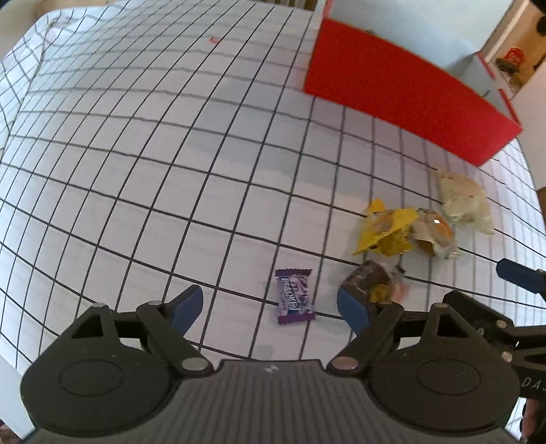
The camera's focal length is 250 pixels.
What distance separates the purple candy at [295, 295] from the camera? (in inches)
Approximately 7.6 inches.
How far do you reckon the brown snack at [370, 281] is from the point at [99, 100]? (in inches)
roughly 14.2 inches
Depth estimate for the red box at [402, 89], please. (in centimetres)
Close to 21.6 centimetres.
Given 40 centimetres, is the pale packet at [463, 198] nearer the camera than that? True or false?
True.
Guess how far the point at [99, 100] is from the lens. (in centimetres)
The point at [99, 100] sits about 24.2 centimetres away.
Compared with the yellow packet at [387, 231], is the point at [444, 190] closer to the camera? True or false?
False.
